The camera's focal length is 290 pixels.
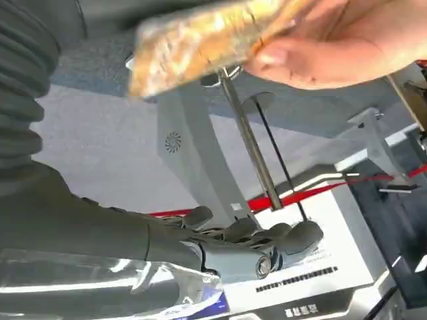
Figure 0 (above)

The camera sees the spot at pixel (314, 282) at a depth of 5.20 m.
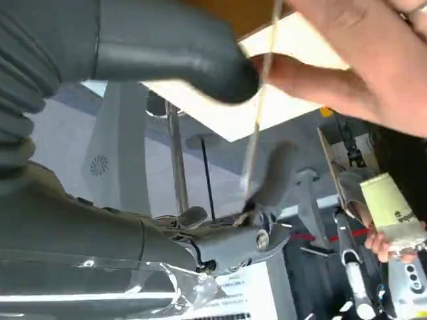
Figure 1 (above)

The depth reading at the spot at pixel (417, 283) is 1.41 m.
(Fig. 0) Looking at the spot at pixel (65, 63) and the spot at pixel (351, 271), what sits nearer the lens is the spot at pixel (65, 63).
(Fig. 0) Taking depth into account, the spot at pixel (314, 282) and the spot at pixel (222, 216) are 4.97 m apart.
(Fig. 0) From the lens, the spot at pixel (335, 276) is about 4.99 m away.
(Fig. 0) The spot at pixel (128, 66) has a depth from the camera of 1.48 m.
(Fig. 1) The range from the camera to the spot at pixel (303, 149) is 3.02 m.
